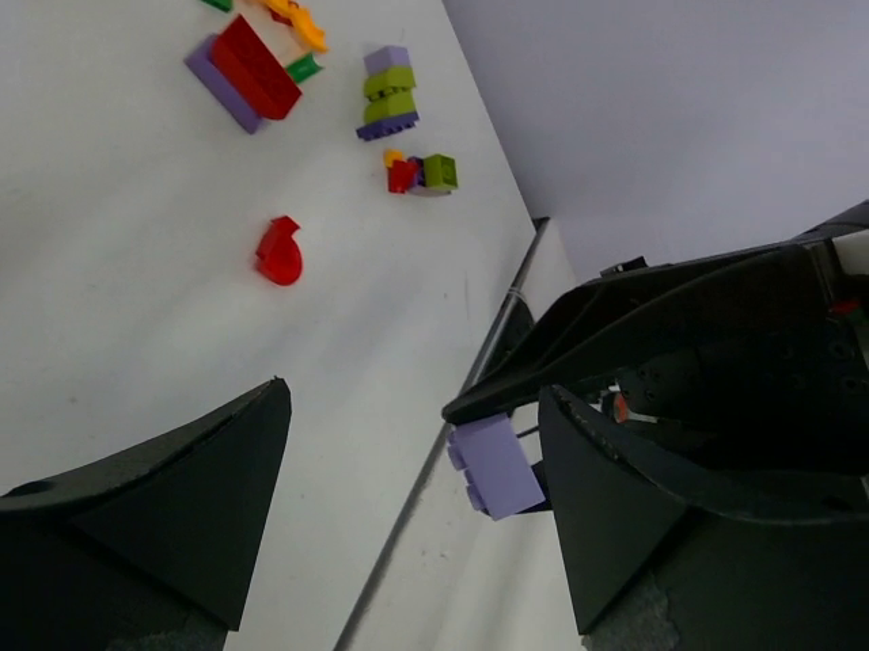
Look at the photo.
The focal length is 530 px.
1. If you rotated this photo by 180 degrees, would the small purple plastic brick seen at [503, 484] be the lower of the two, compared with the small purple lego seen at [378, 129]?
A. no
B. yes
A. no
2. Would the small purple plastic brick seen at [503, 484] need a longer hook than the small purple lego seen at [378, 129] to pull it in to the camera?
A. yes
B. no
B. no
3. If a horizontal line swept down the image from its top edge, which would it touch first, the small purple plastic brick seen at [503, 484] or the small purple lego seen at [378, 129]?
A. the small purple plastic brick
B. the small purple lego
B. the small purple lego
